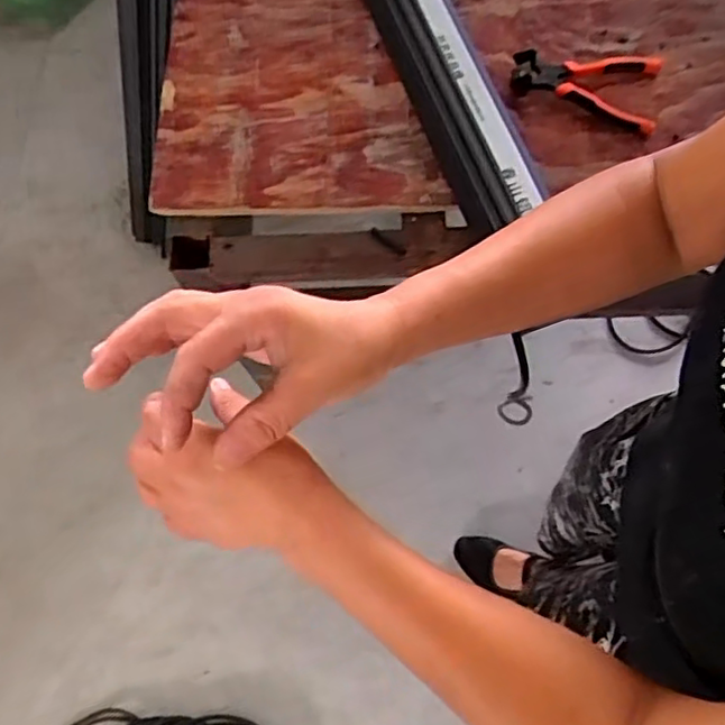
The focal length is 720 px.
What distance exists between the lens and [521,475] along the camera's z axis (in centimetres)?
140.9

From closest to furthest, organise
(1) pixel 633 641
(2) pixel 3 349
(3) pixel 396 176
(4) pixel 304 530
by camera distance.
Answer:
(4) pixel 304 530 < (1) pixel 633 641 < (3) pixel 396 176 < (2) pixel 3 349

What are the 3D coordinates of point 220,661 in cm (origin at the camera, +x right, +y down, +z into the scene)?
(-26.8, 56.5, 135.2)

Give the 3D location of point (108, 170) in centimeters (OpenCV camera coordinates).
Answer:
(-62.4, -47.2, 175.5)

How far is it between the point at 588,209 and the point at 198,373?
259 millimetres

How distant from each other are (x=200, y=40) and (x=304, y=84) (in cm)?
15.3

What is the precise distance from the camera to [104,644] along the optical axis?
4.503 ft

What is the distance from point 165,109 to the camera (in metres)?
0.86

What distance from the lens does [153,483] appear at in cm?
43.3

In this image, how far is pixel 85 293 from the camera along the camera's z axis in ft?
5.22

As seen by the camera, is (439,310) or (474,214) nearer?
(439,310)

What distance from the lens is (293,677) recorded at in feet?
4.36

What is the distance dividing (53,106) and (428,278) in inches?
71.77

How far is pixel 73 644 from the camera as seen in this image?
1377mm

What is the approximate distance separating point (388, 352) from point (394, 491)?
1018 millimetres

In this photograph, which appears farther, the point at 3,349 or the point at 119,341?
the point at 3,349

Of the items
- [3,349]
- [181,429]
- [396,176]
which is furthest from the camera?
[3,349]

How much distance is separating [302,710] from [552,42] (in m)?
1.17

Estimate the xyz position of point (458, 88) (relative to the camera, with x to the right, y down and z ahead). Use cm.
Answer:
(10.1, -28.7, 74.9)

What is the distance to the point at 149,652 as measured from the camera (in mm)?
1365

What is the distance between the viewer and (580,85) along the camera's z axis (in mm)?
805

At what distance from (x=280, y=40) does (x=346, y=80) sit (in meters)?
0.11

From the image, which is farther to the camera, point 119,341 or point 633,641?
point 633,641
